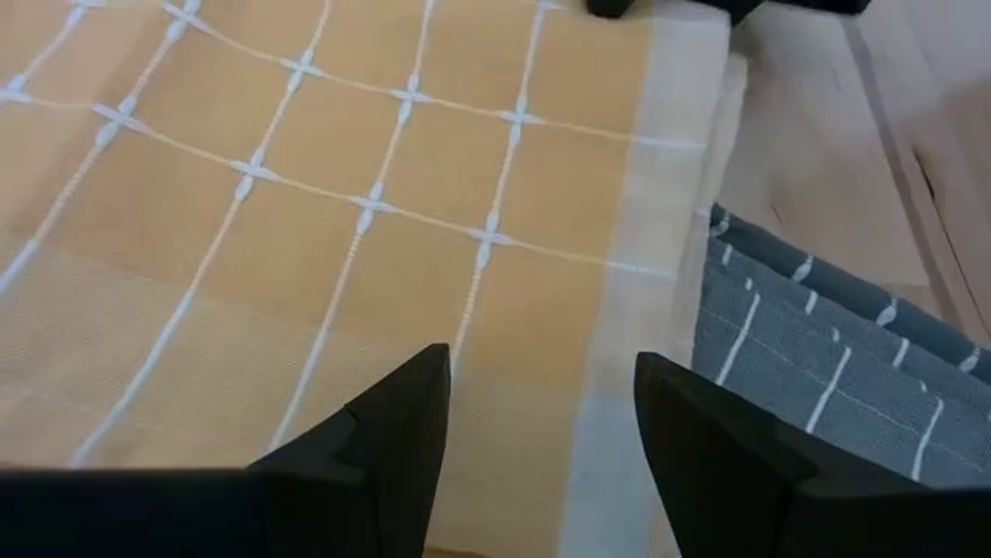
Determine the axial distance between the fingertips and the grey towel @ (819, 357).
42 millimeters
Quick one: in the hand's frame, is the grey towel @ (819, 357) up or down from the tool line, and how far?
down 21 millimeters
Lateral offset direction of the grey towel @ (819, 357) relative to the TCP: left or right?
right
